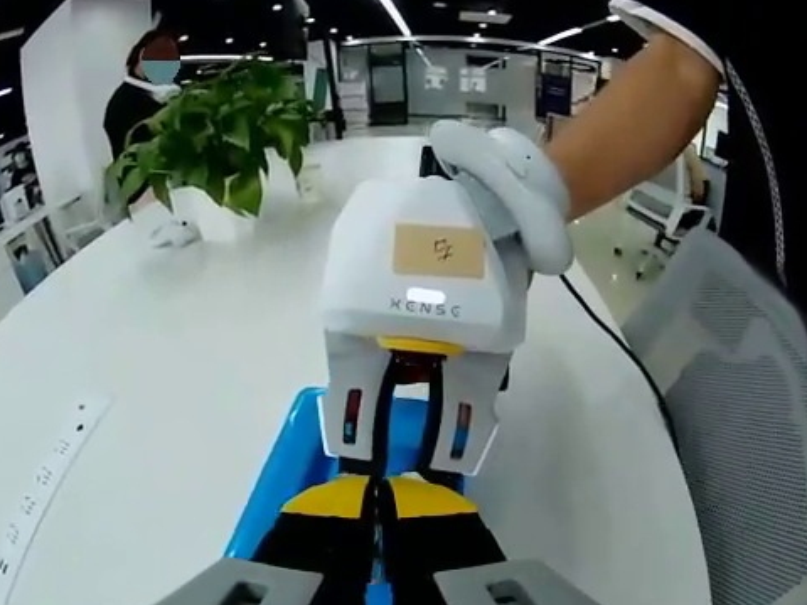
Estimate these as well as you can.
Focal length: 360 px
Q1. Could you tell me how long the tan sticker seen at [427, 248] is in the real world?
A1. 25 millimetres

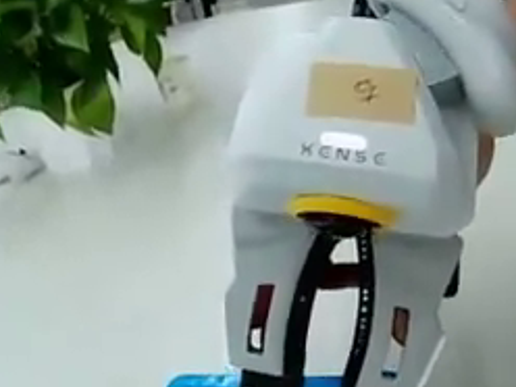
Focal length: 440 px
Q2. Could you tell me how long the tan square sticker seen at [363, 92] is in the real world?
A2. 25 millimetres

